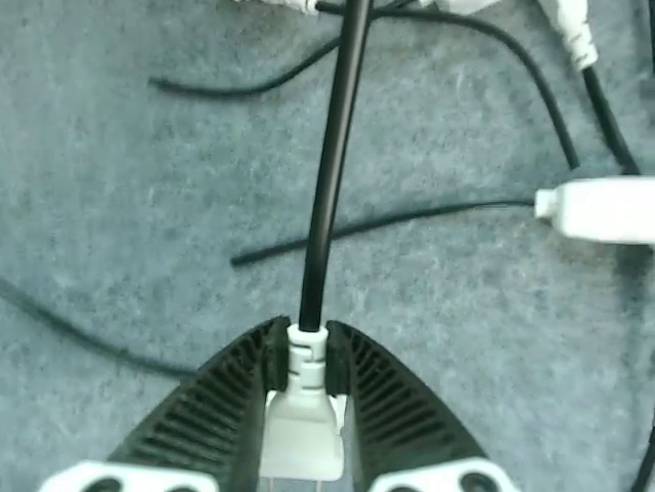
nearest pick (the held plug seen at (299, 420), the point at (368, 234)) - the held plug seen at (299, 420)
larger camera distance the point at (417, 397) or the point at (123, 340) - the point at (123, 340)
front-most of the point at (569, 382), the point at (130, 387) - the point at (569, 382)
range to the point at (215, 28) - 21 centimeters
